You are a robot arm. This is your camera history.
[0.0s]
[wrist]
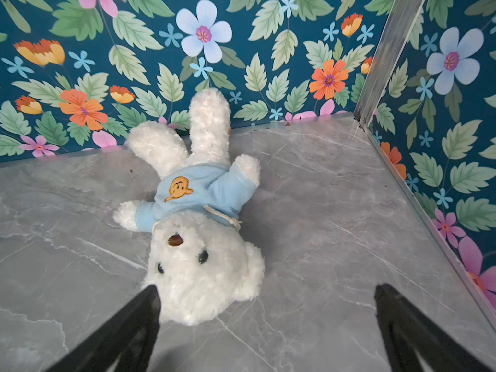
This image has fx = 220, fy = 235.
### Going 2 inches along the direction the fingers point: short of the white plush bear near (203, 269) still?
Yes.

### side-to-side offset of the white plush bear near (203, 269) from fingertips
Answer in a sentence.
Lining my fingers up with the white plush bear near (203, 269) takes a sideways move of 2.5 inches to the left.

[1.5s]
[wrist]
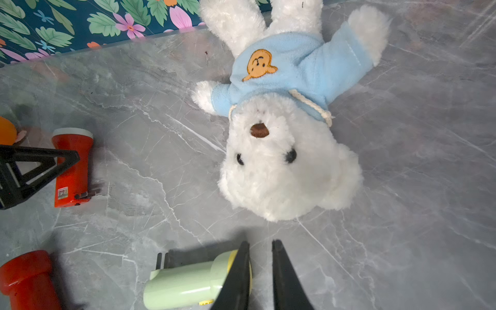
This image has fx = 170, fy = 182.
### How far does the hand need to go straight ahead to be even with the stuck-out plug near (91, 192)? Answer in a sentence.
In the pointing direction, the distance still to close between the jaws and the stuck-out plug near (91, 192) is 6.6 inches.

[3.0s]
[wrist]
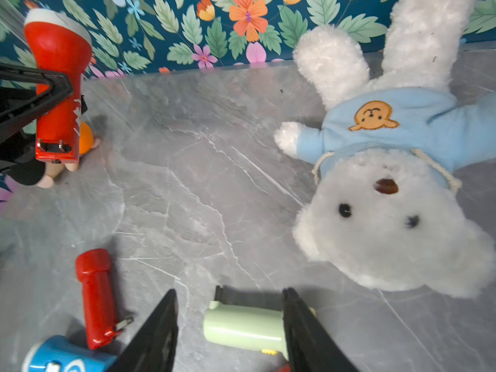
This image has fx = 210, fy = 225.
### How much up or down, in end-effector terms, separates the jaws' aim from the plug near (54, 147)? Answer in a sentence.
In the wrist camera image, the vertical offset of the plug near (54, 147) from the gripper's pointing line is 1.4 inches up.

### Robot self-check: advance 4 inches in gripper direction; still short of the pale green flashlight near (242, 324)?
No.

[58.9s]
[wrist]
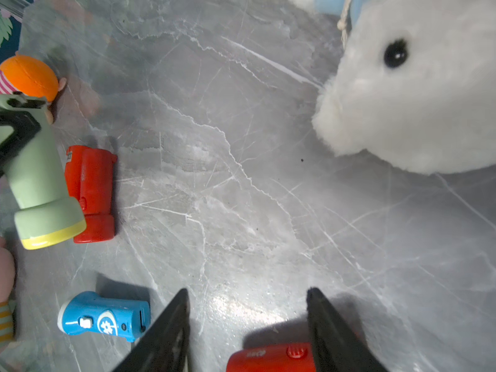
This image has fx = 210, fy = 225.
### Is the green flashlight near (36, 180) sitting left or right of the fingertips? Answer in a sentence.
Relative to the gripper, the green flashlight near (36, 180) is on the left.

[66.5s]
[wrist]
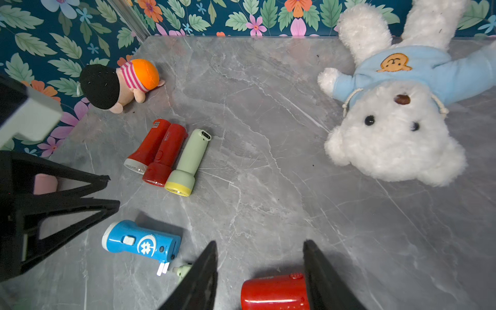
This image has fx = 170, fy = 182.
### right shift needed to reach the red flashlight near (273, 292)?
Yes.

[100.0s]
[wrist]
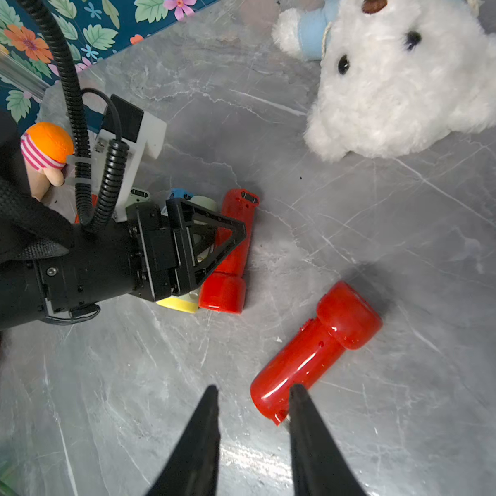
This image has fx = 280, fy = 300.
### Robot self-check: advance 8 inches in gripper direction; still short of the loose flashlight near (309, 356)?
No.

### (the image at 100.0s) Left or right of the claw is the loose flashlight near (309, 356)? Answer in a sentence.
The loose flashlight near (309, 356) is positioned to the gripper's right.

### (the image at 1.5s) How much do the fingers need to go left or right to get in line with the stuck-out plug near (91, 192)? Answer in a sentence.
The left-right offset of the stuck-out plug near (91, 192) with respect to the end effector is 11.0 inches to the left.

